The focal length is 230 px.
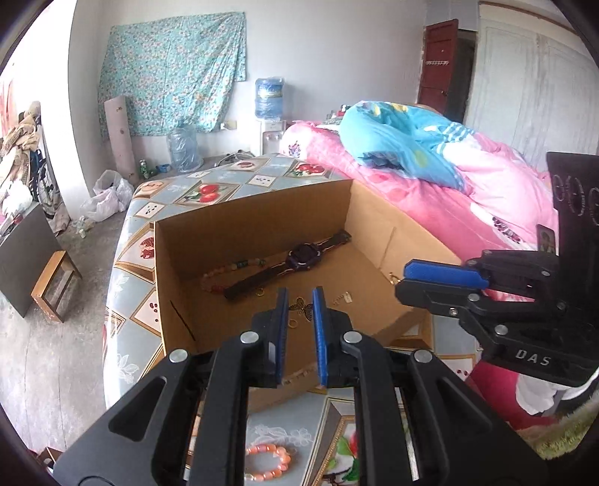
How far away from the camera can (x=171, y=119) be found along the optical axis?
157.5 centimetres

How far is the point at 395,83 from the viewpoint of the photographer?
2.181m

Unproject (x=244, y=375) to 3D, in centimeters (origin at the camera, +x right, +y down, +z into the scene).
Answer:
(-1.8, 4.5, 6.3)

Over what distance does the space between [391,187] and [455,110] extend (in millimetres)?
2559

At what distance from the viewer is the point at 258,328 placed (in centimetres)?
8.9

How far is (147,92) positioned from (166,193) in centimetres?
166.1

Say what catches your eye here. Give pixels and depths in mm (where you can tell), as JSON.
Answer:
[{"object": "fruit-patterned table", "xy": [210, 187], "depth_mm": 541}, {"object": "small wooden stool", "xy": [52, 284]}, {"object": "open cardboard box", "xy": [255, 204], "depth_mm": 302}, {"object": "gold butterfly pendant", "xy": [301, 308], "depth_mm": 294}, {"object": "dark wristwatch", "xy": [304, 256], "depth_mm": 348}, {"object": "pink quilt", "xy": [431, 194], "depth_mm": 516}]

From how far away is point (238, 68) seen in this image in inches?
61.23

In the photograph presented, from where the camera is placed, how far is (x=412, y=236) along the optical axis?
27.7 cm

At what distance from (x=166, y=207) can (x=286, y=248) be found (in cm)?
31.4

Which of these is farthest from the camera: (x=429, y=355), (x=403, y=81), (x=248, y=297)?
(x=403, y=81)

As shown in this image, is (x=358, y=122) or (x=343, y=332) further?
(x=358, y=122)

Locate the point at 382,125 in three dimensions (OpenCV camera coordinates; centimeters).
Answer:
(21.9, -30.5, 54.5)

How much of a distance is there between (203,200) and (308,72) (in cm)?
203.1

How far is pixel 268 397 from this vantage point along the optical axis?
179 millimetres

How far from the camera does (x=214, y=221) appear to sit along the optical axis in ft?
0.935

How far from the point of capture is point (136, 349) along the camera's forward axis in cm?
21.1
